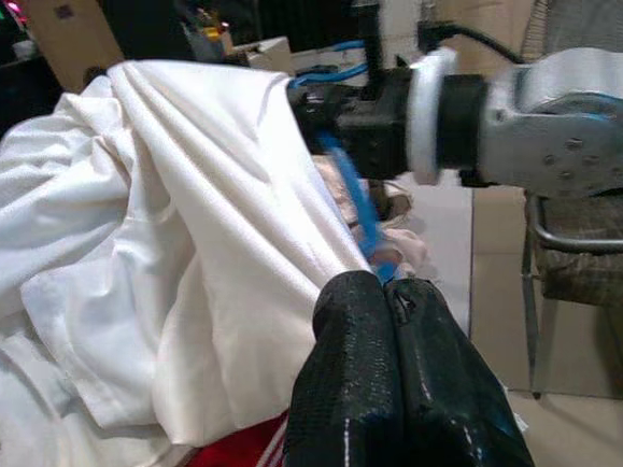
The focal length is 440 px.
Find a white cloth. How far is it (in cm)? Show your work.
Location: (174, 236)
Opposite edges: (182, 62), (182, 460)
Size in the image = 460 − 62 = 398 px
Actual size ≈ 20.6 cm
Distance from the camera = focal length × actual size ÷ size in the image = 440 × 20.6 ÷ 398 = 22.8 cm
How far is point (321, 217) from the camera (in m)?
0.163
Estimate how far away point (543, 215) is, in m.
0.832
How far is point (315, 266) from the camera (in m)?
0.148
